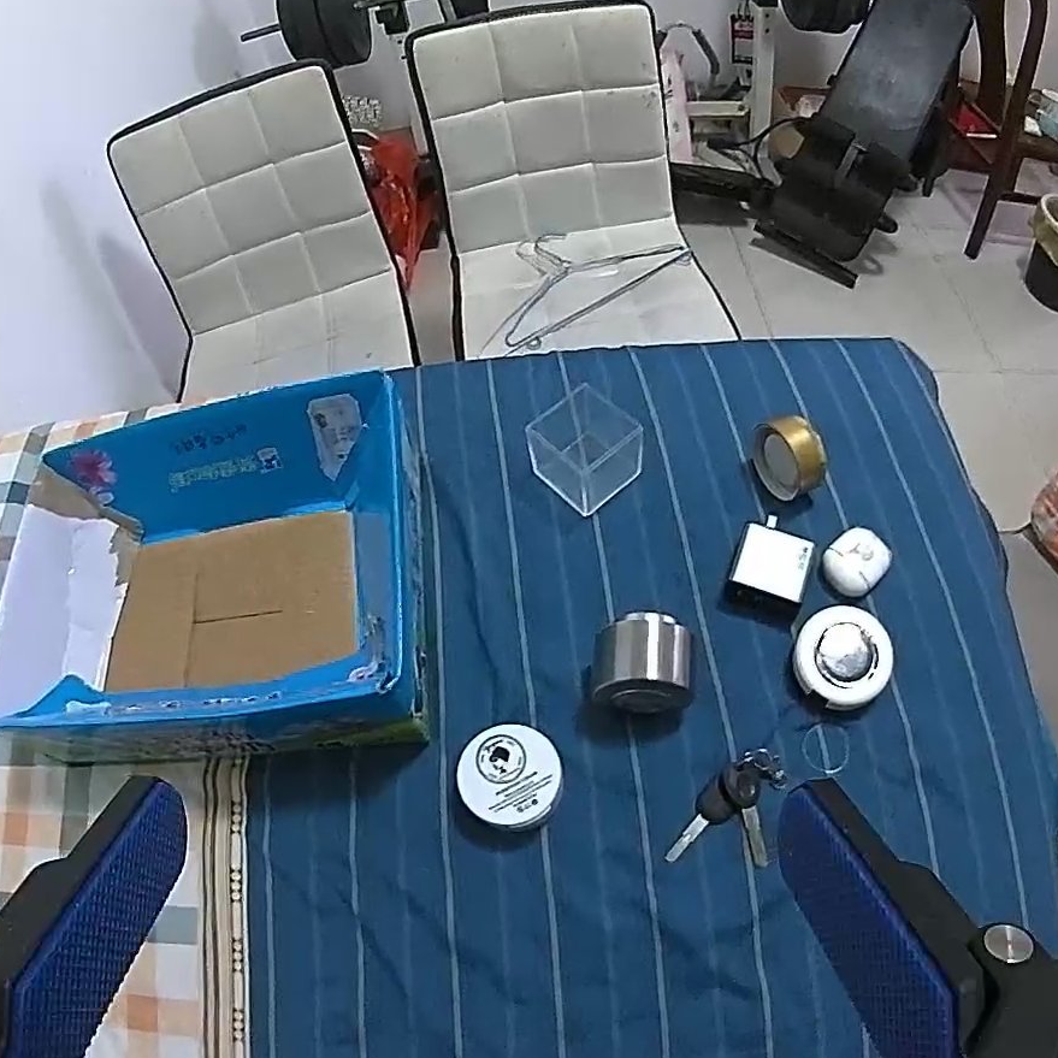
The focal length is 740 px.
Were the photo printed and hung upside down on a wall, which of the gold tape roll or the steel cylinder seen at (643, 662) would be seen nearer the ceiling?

the steel cylinder

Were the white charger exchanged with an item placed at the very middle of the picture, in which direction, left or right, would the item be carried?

right

